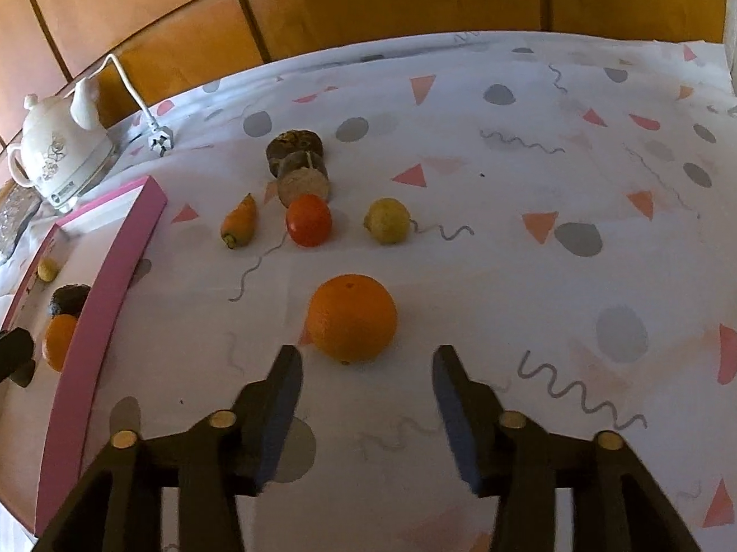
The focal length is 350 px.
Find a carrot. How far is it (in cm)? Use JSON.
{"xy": [238, 227], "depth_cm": 20.9}
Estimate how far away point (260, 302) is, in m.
0.184
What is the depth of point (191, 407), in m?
0.147
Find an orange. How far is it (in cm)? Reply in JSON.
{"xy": [353, 319], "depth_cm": 13.5}
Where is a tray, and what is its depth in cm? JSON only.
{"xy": [104, 240], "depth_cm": 26.4}
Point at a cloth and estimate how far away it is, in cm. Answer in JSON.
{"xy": [611, 253], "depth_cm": 15.6}
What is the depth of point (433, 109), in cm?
27.6
